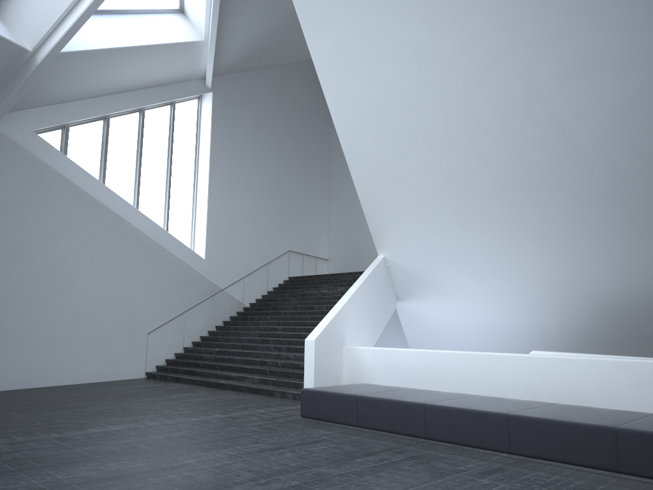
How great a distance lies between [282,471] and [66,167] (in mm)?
11307

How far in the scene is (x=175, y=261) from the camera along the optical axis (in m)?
17.6

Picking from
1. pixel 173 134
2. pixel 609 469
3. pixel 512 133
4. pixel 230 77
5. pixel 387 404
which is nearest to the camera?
pixel 609 469

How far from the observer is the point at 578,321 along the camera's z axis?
45.1 ft

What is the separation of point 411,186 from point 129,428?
8574 millimetres

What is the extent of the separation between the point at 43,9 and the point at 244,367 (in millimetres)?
9028

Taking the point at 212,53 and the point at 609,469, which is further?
the point at 212,53

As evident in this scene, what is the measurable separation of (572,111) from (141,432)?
8559mm

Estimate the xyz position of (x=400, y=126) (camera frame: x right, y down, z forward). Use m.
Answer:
(1.65, -2.63, 12.58)

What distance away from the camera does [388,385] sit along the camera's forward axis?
40.6 feet

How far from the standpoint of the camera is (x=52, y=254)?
45.7 ft

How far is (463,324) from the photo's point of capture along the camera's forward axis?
1735 centimetres

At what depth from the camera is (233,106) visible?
2067cm

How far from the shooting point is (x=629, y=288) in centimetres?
1184

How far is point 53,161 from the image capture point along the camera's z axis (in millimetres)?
14092

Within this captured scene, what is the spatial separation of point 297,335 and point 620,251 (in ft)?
27.4

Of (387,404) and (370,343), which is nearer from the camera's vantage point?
(387,404)

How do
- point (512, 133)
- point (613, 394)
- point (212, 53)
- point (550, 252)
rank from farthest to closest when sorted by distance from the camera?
point (212, 53) > point (550, 252) > point (512, 133) > point (613, 394)

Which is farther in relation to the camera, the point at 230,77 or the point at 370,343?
the point at 230,77

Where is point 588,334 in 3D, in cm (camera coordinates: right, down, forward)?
(642, 218, 1383)

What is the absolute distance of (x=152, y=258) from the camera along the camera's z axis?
16798mm

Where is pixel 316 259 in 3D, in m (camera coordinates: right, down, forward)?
(-0.45, 0.67, 25.47)

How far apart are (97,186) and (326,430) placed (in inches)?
401
